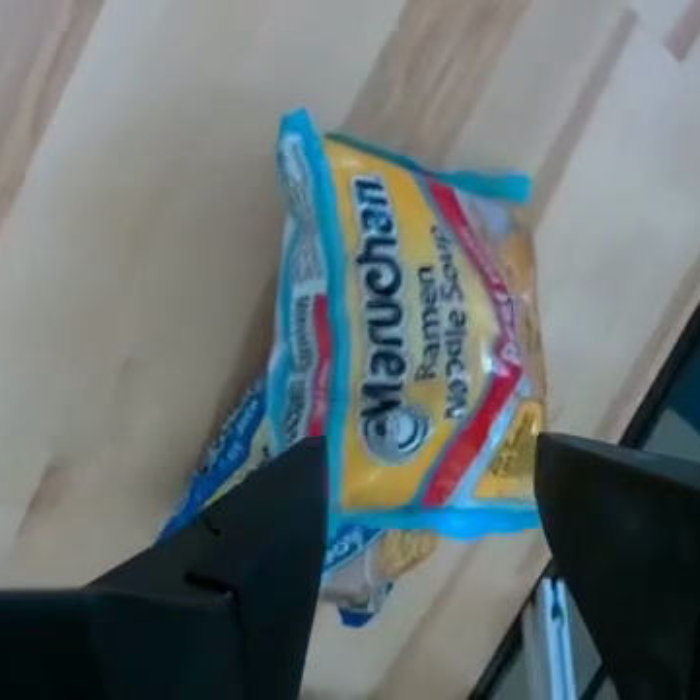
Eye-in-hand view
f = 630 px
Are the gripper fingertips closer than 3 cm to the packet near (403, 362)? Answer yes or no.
No
